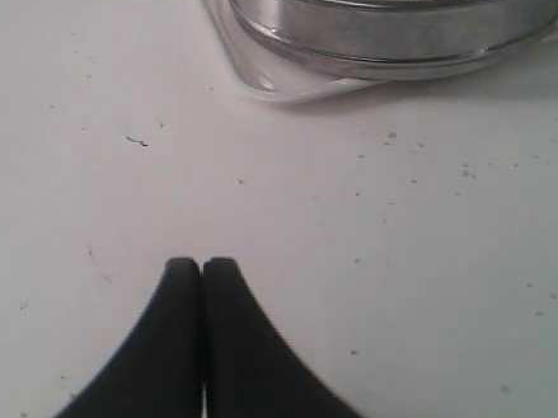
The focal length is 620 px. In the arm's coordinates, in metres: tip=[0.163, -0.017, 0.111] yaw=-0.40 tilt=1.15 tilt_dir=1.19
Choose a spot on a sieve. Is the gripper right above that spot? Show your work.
Sieve: at (398, 18)
Going straight down, the gripper lands: below the picture
Error right in the picture ≈ 0.090 m
Error up in the picture ≈ 0.179 m
Picture right, in the arm's axes = (cos(yaw), sin(yaw)) = (cos(-0.40), sin(-0.40)) = (0.921, -0.389)
Picture up, in the arm's axes = (-sin(yaw), cos(yaw)) = (0.389, 0.921)
Move = error right × picture right + error up × picture up = 0.090 × (0.921, -0.389) + 0.179 × (0.389, 0.921) = (0.153, 0.130) m
New position = tip + move = (0.163, -0.017) + (0.153, 0.130) = (0.316, 0.113) m
Distance to move = √(0.153² + 0.130²) = 0.201 m
Lined up (within 0.02 m)? 0.201 ≥ 0.02, so no
